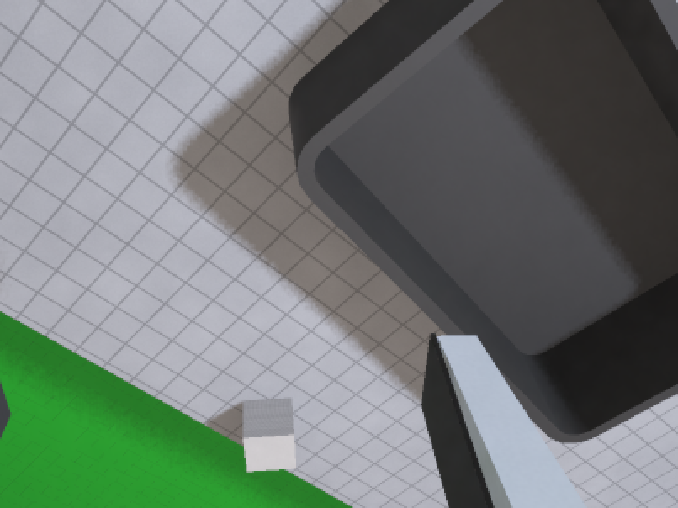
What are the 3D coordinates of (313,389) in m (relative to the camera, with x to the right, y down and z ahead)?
(-0.015, 0.078, 0.384)

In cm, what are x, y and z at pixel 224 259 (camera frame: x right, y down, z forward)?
(-5.7, 0.3, 32.9)

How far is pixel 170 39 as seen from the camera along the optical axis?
269mm

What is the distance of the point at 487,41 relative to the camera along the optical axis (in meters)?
0.283

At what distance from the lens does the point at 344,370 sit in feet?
1.241

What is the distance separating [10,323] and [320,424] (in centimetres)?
122.0

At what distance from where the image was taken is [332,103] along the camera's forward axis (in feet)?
0.792

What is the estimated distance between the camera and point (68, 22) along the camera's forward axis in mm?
261

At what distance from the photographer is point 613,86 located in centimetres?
30.1

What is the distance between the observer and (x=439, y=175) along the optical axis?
314mm

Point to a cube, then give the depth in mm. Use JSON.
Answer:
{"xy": [268, 434], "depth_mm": 362}

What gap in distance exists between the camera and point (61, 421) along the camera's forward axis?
157.1 cm

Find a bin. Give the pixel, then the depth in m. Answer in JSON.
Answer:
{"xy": [554, 169], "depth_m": 0.319}
